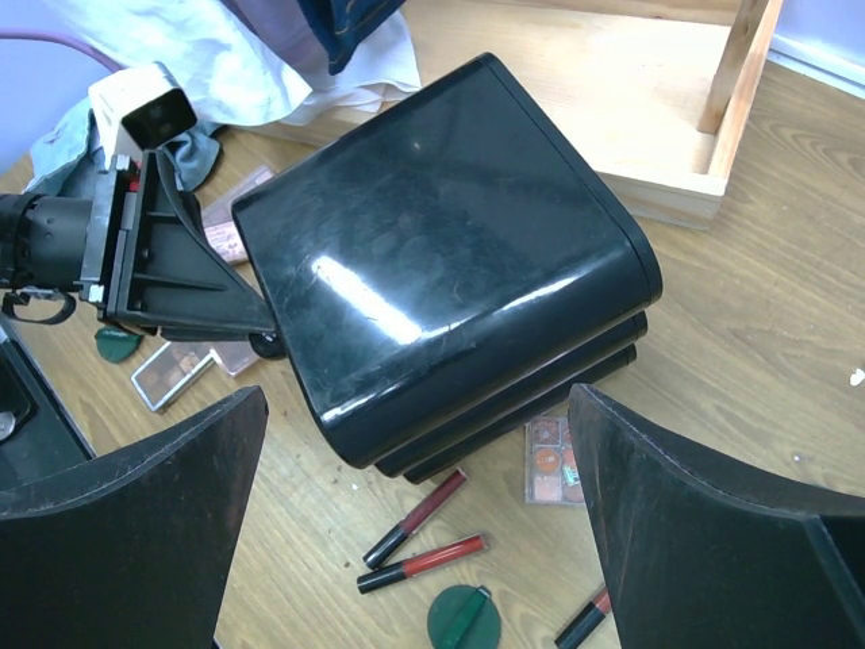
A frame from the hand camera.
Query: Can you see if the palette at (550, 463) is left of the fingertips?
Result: No
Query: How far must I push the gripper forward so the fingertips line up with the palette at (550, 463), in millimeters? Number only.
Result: 100
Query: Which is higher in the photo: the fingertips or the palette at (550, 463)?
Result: The fingertips
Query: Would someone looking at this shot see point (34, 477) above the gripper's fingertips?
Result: No
